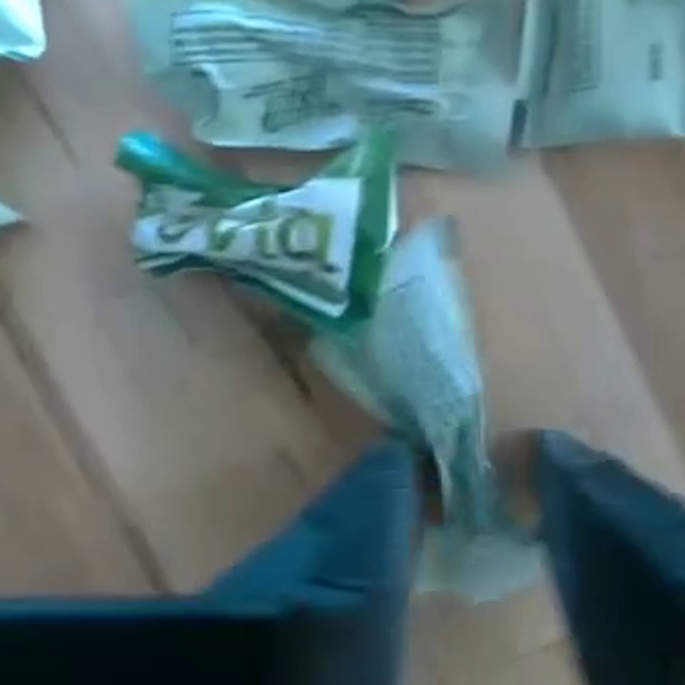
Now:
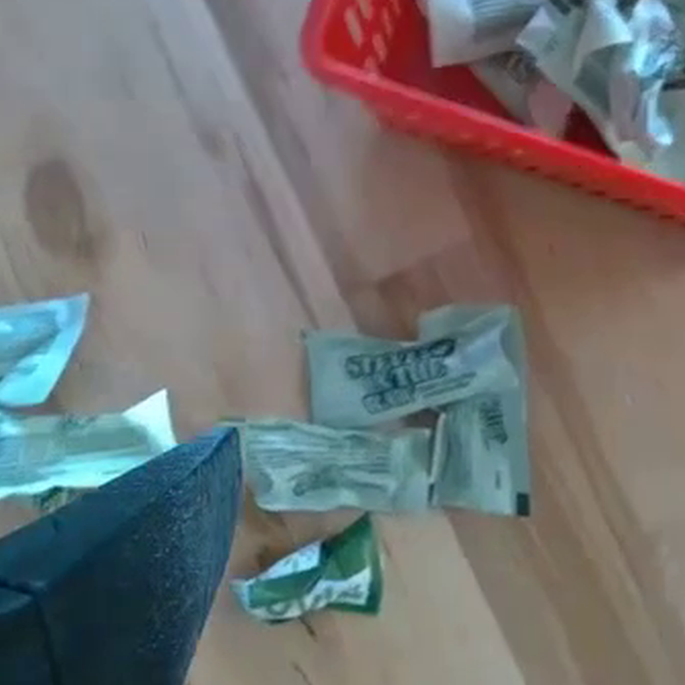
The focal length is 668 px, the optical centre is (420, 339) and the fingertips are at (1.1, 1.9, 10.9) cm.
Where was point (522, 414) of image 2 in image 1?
out of view
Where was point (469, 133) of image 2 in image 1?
out of view
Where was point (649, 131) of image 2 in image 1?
out of view
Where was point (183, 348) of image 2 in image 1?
out of view
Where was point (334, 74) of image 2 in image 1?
out of view
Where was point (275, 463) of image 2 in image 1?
[219, 53]
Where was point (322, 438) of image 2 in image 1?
[307, 11]
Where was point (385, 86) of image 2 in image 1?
out of view
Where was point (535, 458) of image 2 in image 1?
out of view
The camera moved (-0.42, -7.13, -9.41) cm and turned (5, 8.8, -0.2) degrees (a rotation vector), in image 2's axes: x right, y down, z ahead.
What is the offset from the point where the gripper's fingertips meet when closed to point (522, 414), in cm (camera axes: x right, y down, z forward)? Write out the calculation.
Match in image 1: out of view, so can't triangulate
Depth ≈ 18.9 cm
Right of the camera = (x − centre x) × depth ÷ focal length = (522 − 420) × 18.9 ÷ 668 = 2.9 cm
Down from the camera = (y − centre y) × depth ÷ focal length = (414 − 339) × 18.9 ÷ 668 = 2.1 cm
From the fingertips = (right, down, depth) − fingertips = (2.9, 2.1, 18.9) − (1.1, 1.9, 10.9) = (1.8, 0.2, 8.0) cm
Between the fingers? no
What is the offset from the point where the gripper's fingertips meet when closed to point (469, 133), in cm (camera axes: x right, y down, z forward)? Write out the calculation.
Match in image 1: out of view, so can't triangulate
Depth ≈ 15.4 cm
Right of the camera = (x − centre x) × depth ÷ focal length = (469 − 420) × 15.4 ÷ 668 = 1.1 cm
Down from the camera = (y − centre y) × depth ÷ focal length = (133 − 339) × 15.4 ÷ 668 = -4.7 cm
From the fingertips = (right, down, depth) − fingertips = (1.1, -4.7, 15.4) − (1.1, 1.9, 10.9) = (0.0, -6.6, 4.5) cm
Between the fingers? no
